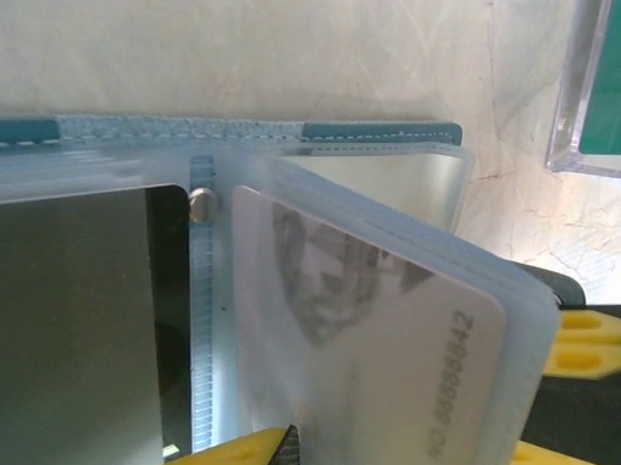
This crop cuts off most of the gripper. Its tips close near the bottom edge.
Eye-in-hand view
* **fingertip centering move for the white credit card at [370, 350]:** Left: 0.1 cm, up: 3.3 cm
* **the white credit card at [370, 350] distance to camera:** 6.8 cm
